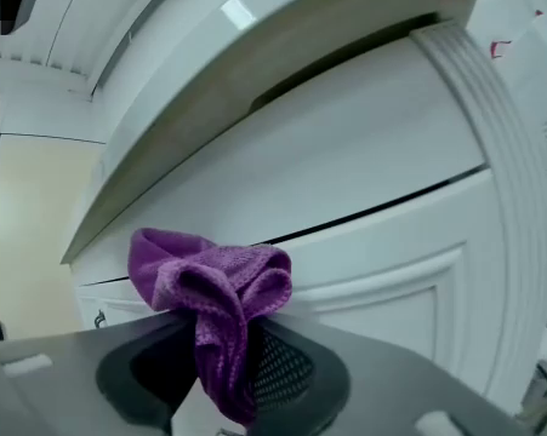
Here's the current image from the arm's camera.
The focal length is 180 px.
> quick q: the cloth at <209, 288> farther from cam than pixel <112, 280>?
No
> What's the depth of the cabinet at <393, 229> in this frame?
~0.094 meters
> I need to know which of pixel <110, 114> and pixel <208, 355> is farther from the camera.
Pixel <110, 114>
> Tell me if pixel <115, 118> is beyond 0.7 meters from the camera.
Yes
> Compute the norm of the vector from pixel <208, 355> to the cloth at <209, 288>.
~0.039 meters
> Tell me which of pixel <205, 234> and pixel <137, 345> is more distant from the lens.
Pixel <205, 234>
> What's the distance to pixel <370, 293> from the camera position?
~0.100 meters
